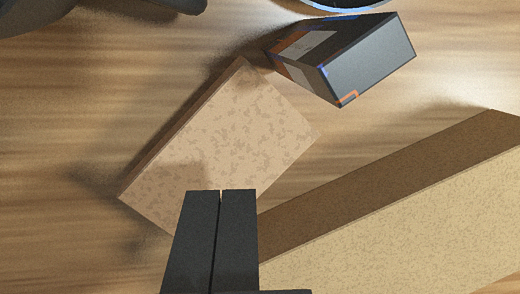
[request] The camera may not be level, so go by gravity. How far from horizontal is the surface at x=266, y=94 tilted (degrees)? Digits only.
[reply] 0
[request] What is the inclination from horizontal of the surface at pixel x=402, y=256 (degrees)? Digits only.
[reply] 0
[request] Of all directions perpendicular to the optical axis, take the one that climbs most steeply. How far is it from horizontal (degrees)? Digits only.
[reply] 21
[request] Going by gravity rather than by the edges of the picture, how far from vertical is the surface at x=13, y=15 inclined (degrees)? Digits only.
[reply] 0
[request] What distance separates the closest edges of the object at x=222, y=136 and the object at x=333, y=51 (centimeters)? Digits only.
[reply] 0.6
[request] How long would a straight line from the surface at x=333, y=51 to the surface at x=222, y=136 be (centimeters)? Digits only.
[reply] 7.3
